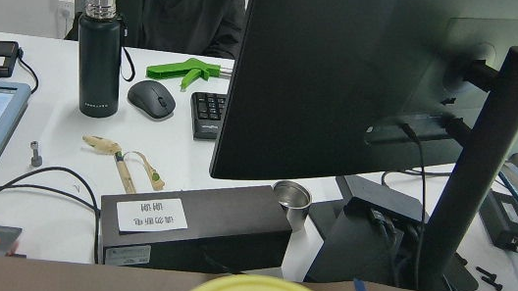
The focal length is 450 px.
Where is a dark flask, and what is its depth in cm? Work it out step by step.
Location: (99, 22)
Edges: (79, 52), (120, 52)
Span in pixels = 120 − 79 = 41 px
Real span ≈ 6.6 cm
Depth = focal length × real span ÷ span in pixels = 450 × 6.6 ÷ 41 = 72.4 cm
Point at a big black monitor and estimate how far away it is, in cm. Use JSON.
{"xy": [385, 2], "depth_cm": 42.6}
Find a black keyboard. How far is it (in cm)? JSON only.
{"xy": [208, 105], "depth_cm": 86.4}
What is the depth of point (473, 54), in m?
0.491
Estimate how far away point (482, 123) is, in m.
0.469
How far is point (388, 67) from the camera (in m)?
0.473
